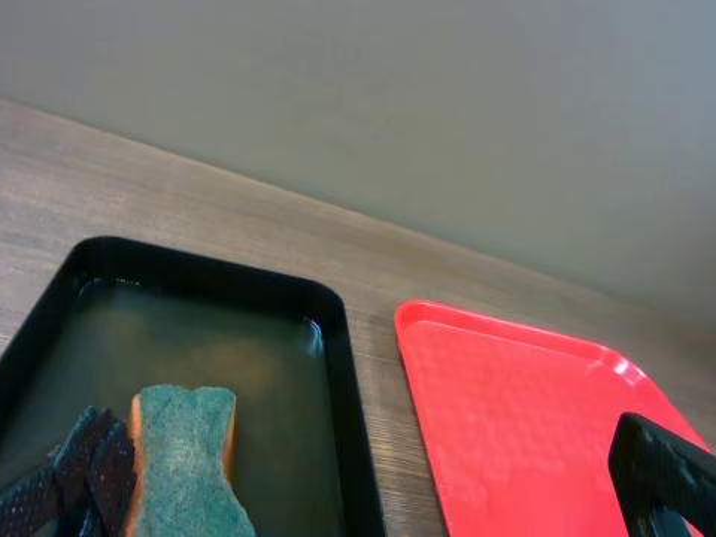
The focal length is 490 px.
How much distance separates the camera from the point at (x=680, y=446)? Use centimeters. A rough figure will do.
The point at (x=680, y=446) has a depth from the camera of 7cm.

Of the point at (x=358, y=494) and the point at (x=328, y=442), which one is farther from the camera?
Checking the point at (x=328, y=442) against the point at (x=358, y=494), the farther from the camera turns out to be the point at (x=328, y=442).

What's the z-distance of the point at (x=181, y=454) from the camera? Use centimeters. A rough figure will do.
From the viewpoint of this photo, the point at (x=181, y=454) is 23cm away.

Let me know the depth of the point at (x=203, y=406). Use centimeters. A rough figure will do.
Measured from the camera, the point at (x=203, y=406) is 26cm away.

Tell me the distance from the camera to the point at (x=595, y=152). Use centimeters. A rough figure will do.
The distance between the camera and the point at (x=595, y=152) comes out to 61cm.

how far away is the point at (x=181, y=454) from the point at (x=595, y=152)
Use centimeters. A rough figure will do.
distance from the point at (x=595, y=152) to the point at (x=181, y=454) is roughly 59cm

